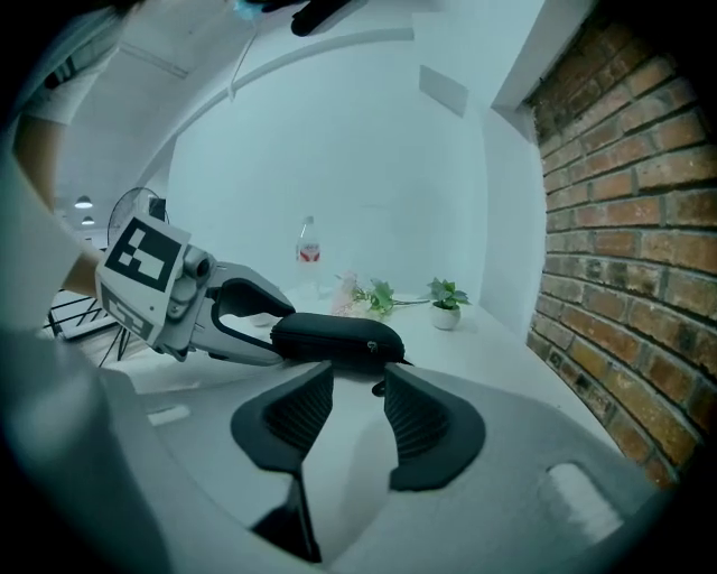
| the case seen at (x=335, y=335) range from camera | 0.16 meters |
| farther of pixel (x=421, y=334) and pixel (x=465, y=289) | Pixel (x=465, y=289) |
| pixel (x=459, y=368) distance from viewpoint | 0.19 meters |
